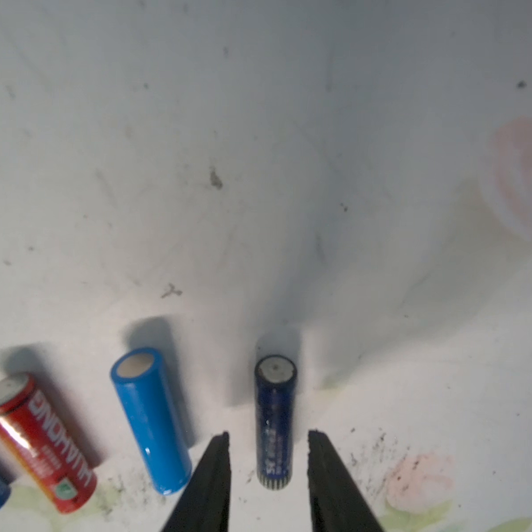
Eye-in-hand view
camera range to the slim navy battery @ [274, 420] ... 0.094 meters
